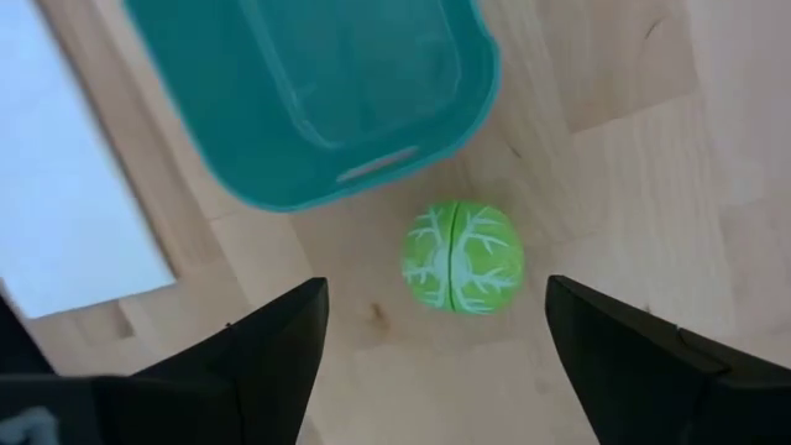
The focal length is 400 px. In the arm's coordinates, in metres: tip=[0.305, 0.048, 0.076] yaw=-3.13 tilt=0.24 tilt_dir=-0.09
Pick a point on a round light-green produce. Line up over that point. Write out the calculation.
Round light-green produce: at (462, 261)
Spot straight below the gripper: (454, 233)
Gap right in the image ≈ 0.005 m
Gap up in the image ≈ -0.009 m
Image right, in the arm's axes = (cos(yaw), sin(yaw)) = (cos(-3.13), sin(-3.13)) = (-1.000, -0.012)
Image up, in the arm's axes = (-sin(yaw), cos(yaw)) = (0.012, -1.000)
Move = gap right · image right + gap up · image up = 0.005 · (-1.000, -0.012) + (-0.009) · (0.012, -1.000) = (-0.005, 0.009) m
New position = tip + move = (0.305, 0.048) + (-0.005, 0.009) = (0.300, 0.057) m
Length of the move = √((-0.005)² + 0.009²) = 0.010 m
Lined up to begin with (within 0.02 m)? 0.010 < 0.02, so yes
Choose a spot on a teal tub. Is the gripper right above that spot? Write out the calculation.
Teal tub: at (334, 92)
Spot straight below the gripper: (454, 233)
Gap right in the image ≈ -0.058 m
Gap up in the image ≈ 0.051 m
Image right, in the arm's axes = (cos(yaw), sin(yaw)) = (cos(-3.13), sin(-3.13)) = (-1.000, -0.012)
Image up, in the arm's axes = (-sin(yaw), cos(yaw)) = (0.012, -1.000)
Move = gap right · image right + gap up · image up = -0.058 · (-1.000, -0.012) + 0.051 · (0.012, -1.000) = (0.059, -0.050) m
New position = tip + move = (0.305, 0.048) + (0.059, -0.050) = (0.364, -0.002) m
Length of the move = √(0.059² + (-0.050)²) = 0.077 m
Lined up (within 0.02 m)? 0.077 ≥ 0.02, so no
